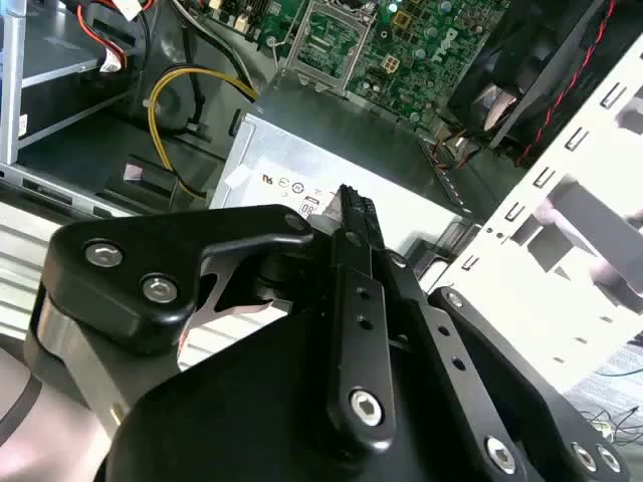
Input: Need depth of the point at (x=368, y=151) from the camera. In millimetres, please. No need to be exact.
Output: 245
Input: Depth to the point at (x=598, y=401), please. In millimetres, please. No need to be exact.
Output: 1870
Input: Which has more distance from the camera: the point at (x=243, y=302) or the point at (x=455, y=96)?
Output: point at (x=455, y=96)
Input: Could you estimate how far the point at (x=459, y=33) is from the camera in millimetres? No need to be exact.
Output: 303
Input: What distance is the point at (x=61, y=122) from the camera at in millimetres? No need to be exact.
Output: 255
Input: From where this photo was taken, how far away is the point at (x=396, y=209) in millimetres? No need to be exact.
Output: 226
Input: How far does the point at (x=396, y=209) sit from the point at (x=459, y=33) in millimetres? No need to be exact.
Output: 173
